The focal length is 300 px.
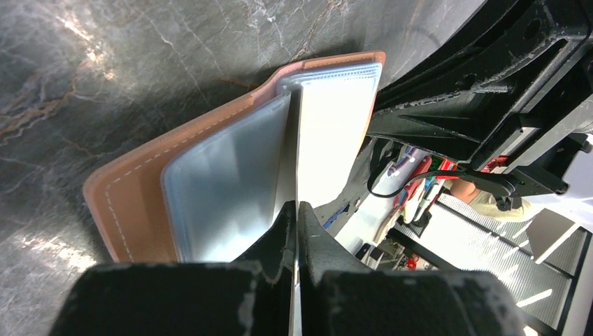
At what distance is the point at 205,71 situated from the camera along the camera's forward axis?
0.327 feet

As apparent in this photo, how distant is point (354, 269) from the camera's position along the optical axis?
0.07m

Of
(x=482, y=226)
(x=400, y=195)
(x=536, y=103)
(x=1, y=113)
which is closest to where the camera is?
(x=1, y=113)

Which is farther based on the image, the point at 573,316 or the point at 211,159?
the point at 573,316

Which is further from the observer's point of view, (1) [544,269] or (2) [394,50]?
(1) [544,269]

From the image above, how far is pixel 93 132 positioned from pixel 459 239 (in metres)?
4.57

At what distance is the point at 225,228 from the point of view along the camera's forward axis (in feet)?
0.45

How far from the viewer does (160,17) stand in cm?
7.9

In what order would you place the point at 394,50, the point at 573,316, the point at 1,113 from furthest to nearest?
the point at 573,316 > the point at 394,50 > the point at 1,113

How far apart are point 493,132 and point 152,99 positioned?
16.9 centimetres

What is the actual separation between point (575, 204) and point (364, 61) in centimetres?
26.5

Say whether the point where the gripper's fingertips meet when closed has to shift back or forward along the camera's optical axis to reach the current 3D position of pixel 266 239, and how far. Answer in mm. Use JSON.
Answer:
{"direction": "back", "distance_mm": 54}

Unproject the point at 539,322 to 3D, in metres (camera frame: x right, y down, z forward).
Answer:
(2.563, 1.645, 3.234)

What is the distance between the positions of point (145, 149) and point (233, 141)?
3.2 centimetres

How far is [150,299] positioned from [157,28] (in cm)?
7.5

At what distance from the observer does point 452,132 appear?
0.595ft

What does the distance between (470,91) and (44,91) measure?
16.4 cm

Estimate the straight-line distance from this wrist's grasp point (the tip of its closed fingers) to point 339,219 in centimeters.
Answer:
18.1

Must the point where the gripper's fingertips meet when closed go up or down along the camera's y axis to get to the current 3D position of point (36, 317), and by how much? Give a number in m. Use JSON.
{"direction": "down", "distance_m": 0.029}

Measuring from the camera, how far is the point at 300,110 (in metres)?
0.14

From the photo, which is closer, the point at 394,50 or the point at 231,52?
the point at 231,52

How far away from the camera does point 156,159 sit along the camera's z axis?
97 millimetres

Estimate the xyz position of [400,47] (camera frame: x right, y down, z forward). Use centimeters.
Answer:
(7.4, -9.2, 22.7)

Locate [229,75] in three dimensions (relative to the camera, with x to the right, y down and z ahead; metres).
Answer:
(-0.026, -0.034, 0.108)

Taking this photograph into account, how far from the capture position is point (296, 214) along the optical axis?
0.403 ft

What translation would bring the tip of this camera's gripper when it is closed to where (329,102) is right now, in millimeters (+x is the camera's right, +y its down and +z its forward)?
(16, -52, 1)

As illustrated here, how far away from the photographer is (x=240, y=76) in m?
0.11
